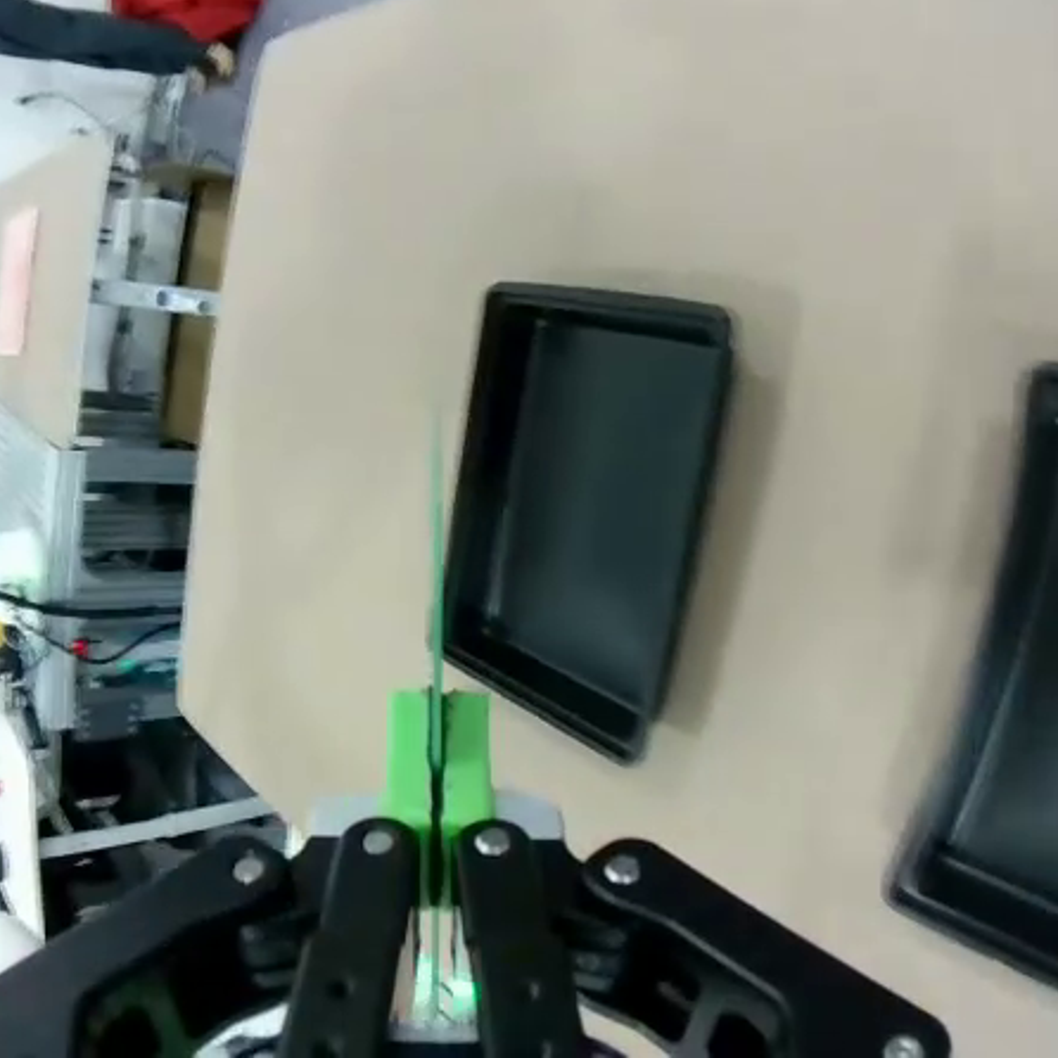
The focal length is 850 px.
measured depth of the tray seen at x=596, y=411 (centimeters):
38.5
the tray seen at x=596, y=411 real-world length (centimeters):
19.0
